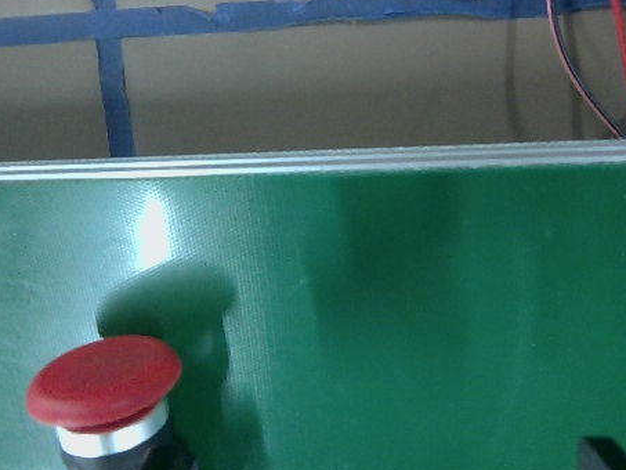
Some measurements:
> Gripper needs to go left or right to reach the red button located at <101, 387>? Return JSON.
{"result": "left"}
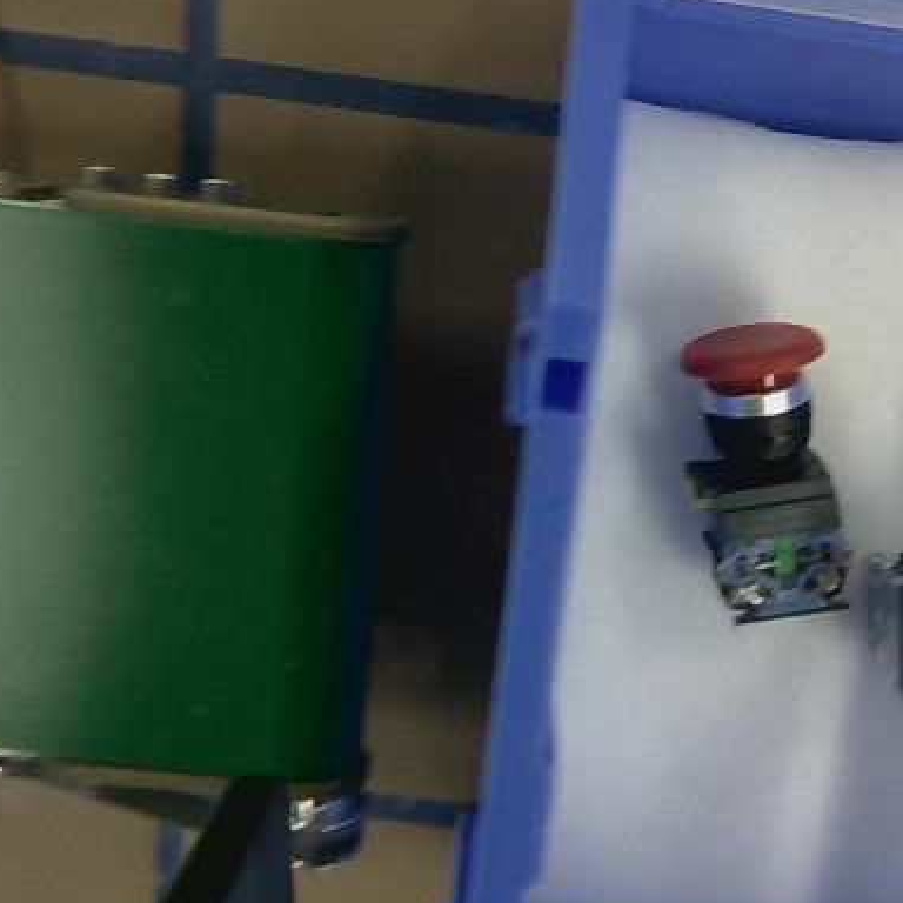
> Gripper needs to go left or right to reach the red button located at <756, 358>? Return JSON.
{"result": "right"}
